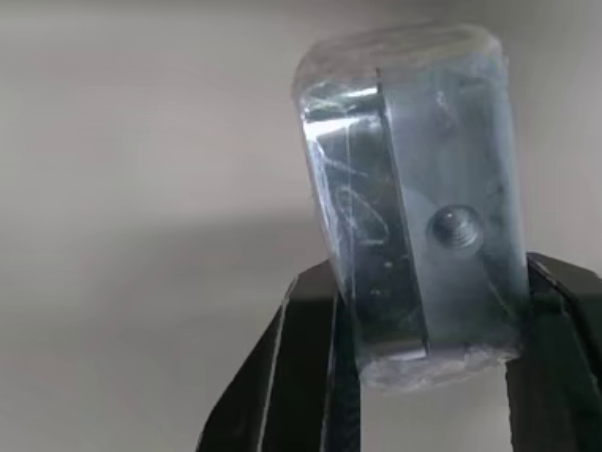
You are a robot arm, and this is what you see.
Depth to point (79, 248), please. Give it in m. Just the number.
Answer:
0.121
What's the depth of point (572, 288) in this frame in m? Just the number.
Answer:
0.073
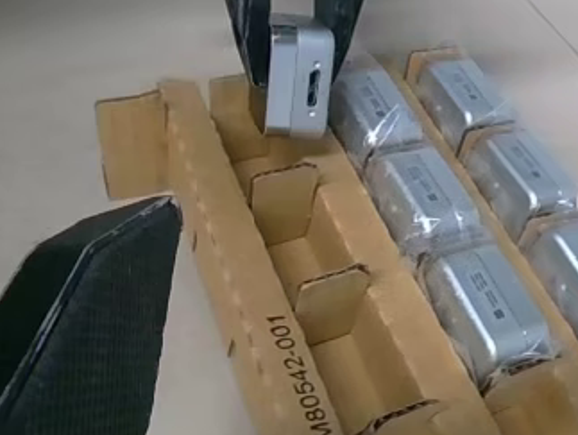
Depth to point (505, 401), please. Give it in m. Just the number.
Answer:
0.223
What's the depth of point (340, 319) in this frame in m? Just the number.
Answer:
0.246
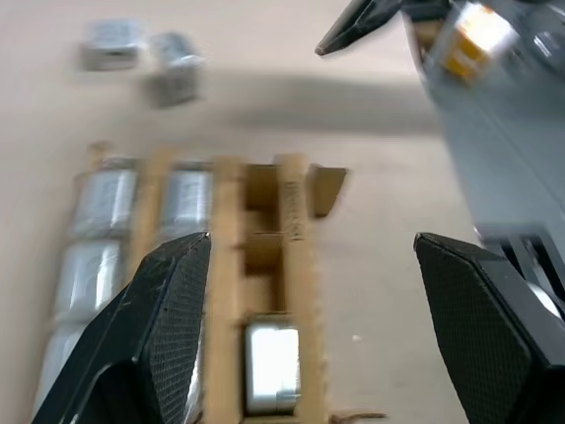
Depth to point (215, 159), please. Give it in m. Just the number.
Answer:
0.248
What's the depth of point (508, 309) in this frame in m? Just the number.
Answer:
0.066
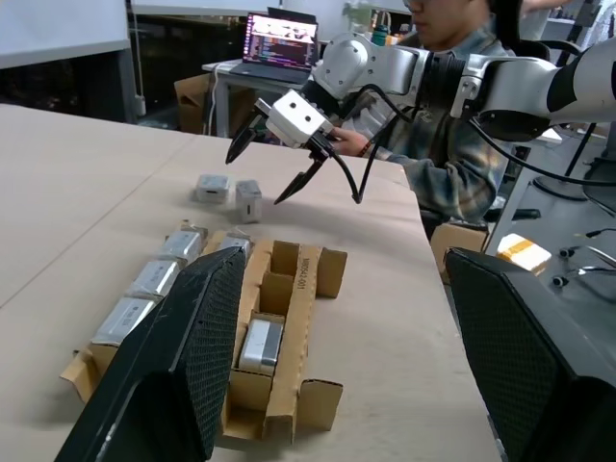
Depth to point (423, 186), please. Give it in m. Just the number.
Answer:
0.830
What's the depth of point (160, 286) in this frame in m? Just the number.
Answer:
0.273
